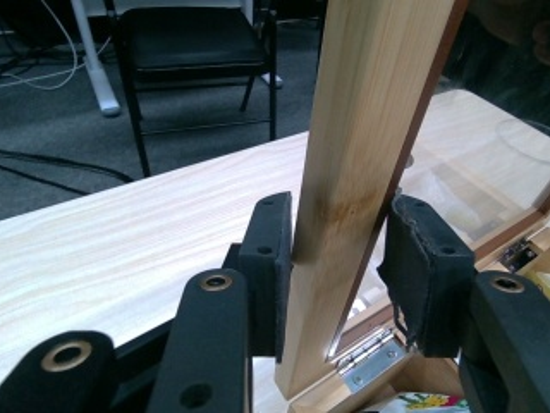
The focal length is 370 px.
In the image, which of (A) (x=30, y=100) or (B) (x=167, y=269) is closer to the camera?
(B) (x=167, y=269)

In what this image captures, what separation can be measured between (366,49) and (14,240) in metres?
0.340

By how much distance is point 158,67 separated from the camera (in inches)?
41.04

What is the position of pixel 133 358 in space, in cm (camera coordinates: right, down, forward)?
(-2.5, 2.7, 6.7)

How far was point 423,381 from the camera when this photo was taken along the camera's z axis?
200 millimetres

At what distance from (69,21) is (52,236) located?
6.414ft

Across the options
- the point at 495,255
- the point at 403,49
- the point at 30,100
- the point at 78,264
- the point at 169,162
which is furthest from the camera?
the point at 30,100

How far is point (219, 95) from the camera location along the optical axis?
174.5cm

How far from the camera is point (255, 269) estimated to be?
0.078 m

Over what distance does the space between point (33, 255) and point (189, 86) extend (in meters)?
1.596

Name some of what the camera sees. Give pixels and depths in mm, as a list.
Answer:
- bar [366,129]: 79 mm

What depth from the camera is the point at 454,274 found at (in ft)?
0.238

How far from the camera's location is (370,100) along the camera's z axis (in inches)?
2.92

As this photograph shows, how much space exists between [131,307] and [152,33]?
1.078 metres

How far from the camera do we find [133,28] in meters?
1.161

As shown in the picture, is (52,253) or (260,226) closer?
(260,226)

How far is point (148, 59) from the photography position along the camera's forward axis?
1.044 meters

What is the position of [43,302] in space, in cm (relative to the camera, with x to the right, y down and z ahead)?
(-16.3, 6.8, 27.9)
